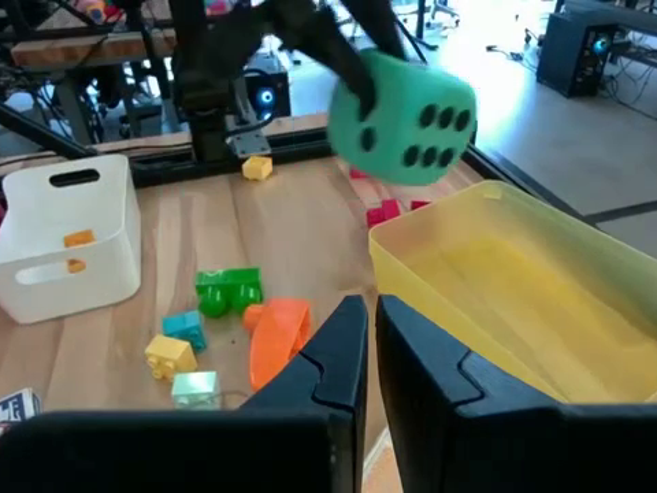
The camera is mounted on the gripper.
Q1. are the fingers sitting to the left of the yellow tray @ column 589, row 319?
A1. yes

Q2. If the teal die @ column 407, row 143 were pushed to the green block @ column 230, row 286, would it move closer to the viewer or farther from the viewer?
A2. farther

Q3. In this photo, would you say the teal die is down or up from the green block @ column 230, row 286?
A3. up

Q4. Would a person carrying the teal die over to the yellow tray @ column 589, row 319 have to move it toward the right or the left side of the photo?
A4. right

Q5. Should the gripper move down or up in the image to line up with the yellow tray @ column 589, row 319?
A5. down

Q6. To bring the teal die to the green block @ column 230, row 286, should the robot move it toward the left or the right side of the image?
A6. left

